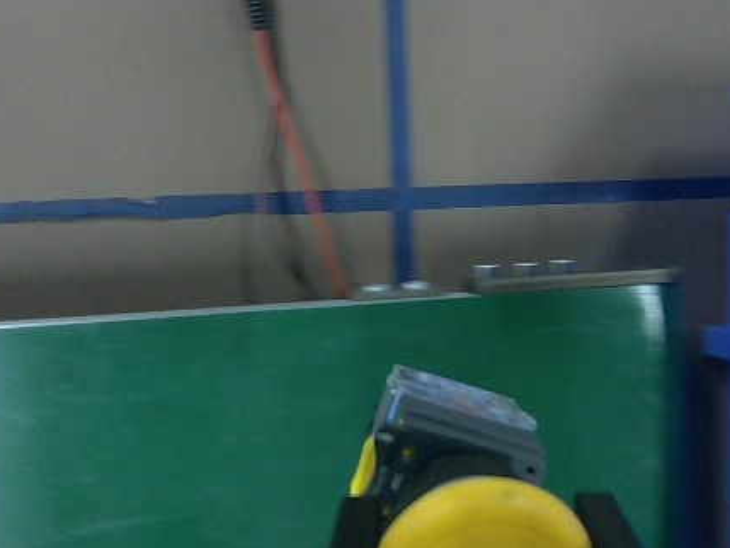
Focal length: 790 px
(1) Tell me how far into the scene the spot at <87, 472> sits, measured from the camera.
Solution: 27.3 centimetres
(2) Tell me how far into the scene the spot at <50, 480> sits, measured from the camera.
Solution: 27.3 centimetres
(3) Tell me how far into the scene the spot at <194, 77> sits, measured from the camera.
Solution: 34.0 centimetres
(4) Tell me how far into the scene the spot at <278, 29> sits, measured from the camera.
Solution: 34.2 centimetres
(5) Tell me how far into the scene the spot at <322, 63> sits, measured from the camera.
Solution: 34.4 centimetres
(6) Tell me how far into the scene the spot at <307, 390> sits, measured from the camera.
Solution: 27.8 centimetres
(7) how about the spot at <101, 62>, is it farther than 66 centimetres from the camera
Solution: No
